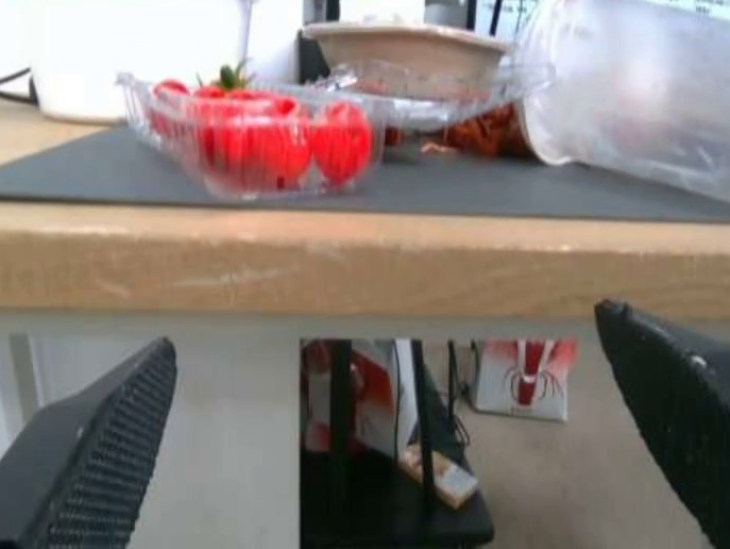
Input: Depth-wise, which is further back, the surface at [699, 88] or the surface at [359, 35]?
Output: That's the surface at [359, 35].
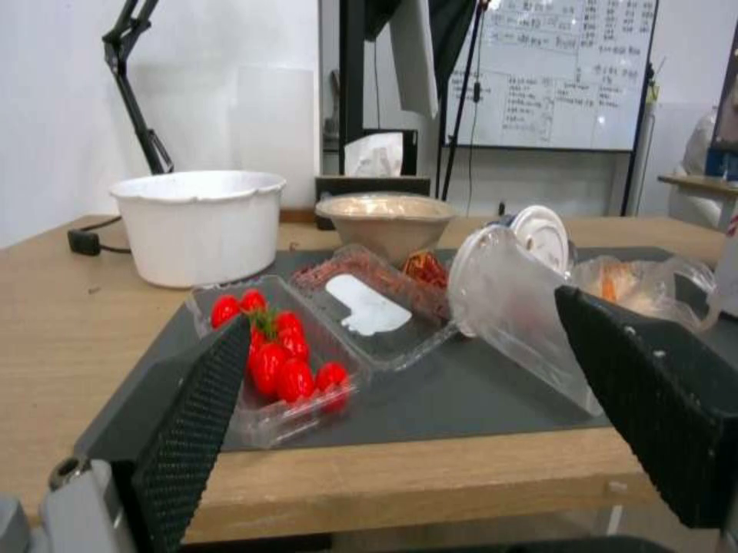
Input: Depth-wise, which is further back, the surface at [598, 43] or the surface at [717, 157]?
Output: That's the surface at [598, 43].
